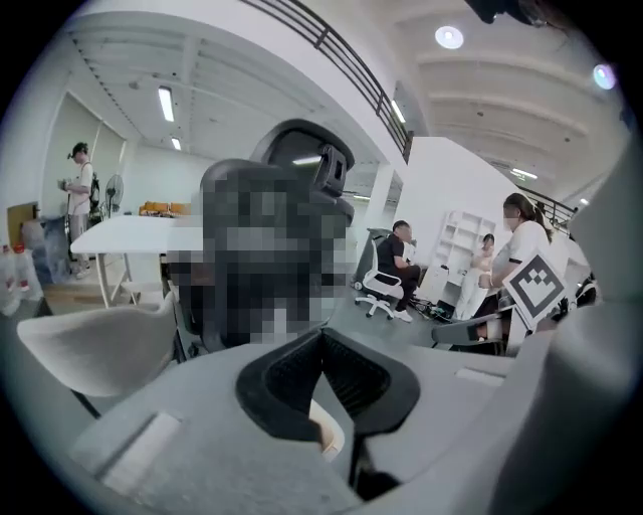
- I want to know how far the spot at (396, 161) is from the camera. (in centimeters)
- Approx. 269.9 cm.
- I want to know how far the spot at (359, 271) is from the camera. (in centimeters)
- Approx. 247.5 cm.
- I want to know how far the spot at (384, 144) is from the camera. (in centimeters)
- Approx. 224.2 cm.
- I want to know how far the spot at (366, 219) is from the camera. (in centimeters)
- Approx. 290.5 cm.
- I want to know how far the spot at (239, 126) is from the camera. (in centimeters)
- Approx. 249.4 cm.
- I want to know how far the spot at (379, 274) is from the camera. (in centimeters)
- Approx. 167.7 cm.
